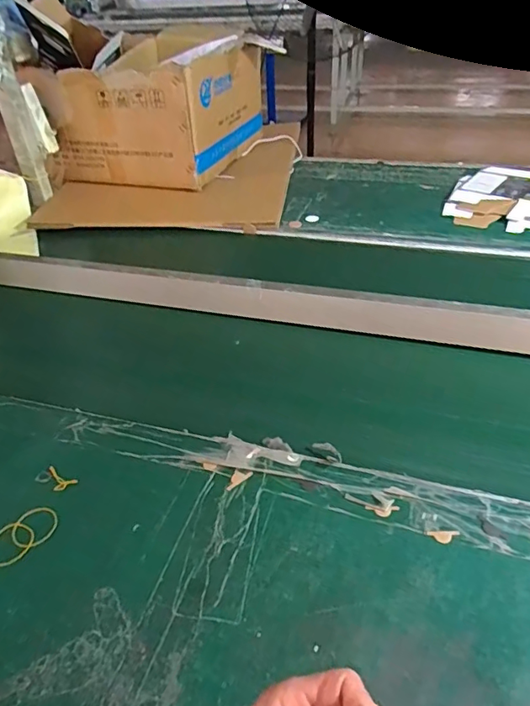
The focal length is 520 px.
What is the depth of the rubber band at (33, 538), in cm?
50.2
